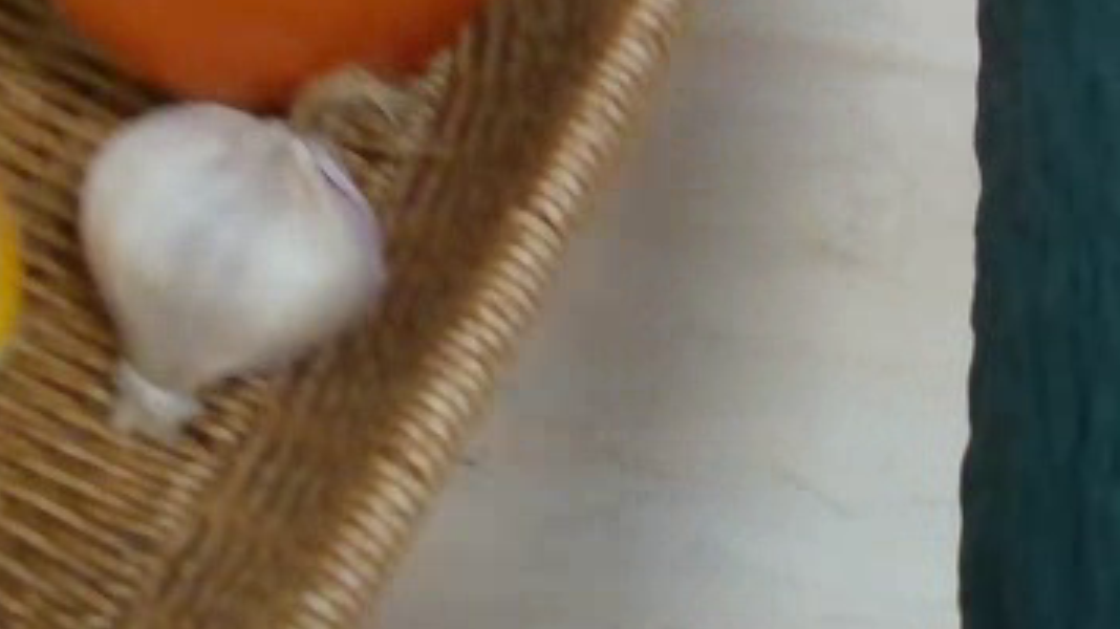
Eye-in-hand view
Q1. What gripper opening do I need for the garlic bulb at column 231, row 240? Give it in cm. Roughly is fine.
A1. 5 cm.

